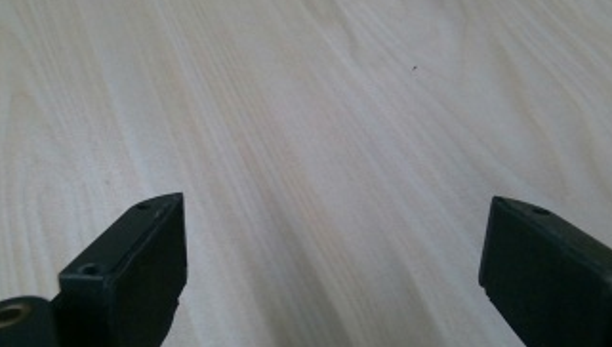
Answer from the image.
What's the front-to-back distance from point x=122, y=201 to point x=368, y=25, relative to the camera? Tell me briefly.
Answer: Just about 2.4 centimetres.
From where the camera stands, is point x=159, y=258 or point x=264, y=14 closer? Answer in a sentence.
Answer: It's point x=159, y=258.
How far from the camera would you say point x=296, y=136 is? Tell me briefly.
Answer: Estimated at 16.1 centimetres.
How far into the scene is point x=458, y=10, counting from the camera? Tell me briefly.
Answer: Roughly 17.9 centimetres from the viewpoint.
